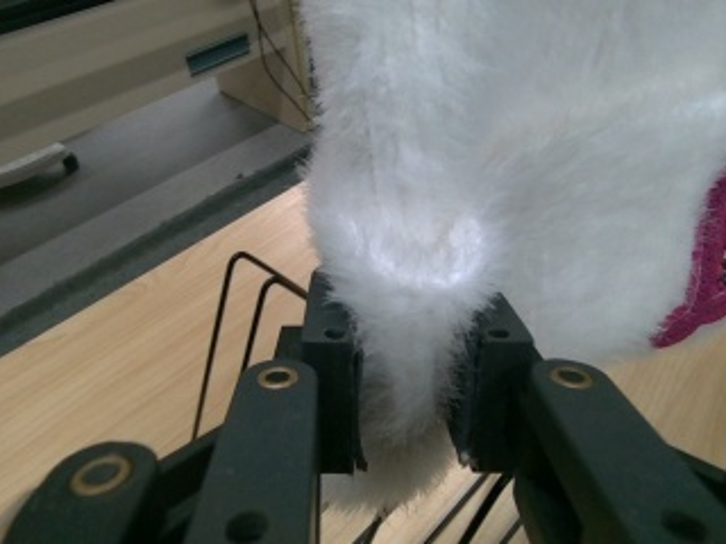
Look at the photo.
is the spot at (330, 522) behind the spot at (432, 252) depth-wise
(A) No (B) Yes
(B) Yes
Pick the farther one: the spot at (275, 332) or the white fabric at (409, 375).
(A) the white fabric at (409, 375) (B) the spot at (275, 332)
(B) the spot at (275, 332)
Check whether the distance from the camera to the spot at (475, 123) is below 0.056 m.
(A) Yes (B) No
(B) No
